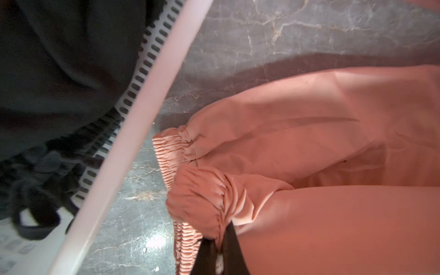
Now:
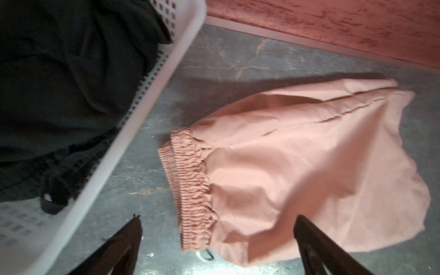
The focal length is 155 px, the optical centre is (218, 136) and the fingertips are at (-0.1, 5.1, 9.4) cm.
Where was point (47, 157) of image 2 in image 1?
[15, 160]
